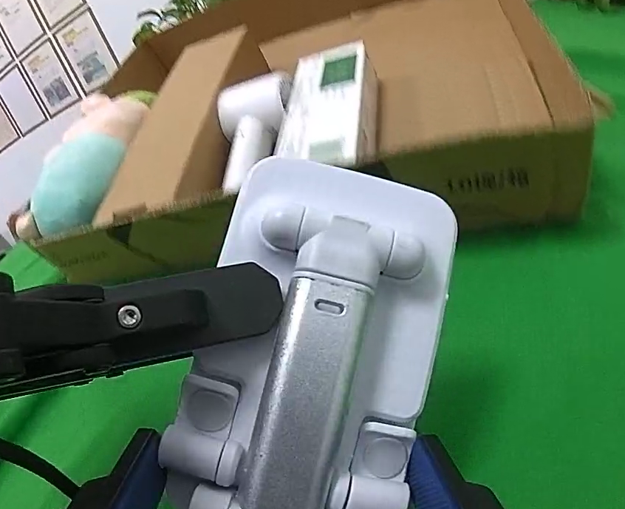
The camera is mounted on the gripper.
(1) Depth to the plush toy at 77,164, please.
Solution: 33.3 centimeters.
(2) Say which is more distant from the camera: point 422,197 or point 204,317.
Solution: Point 422,197.
(3) How much farther into the scene does point 444,135 lie than point 391,257?
Solution: 19.1 centimeters.
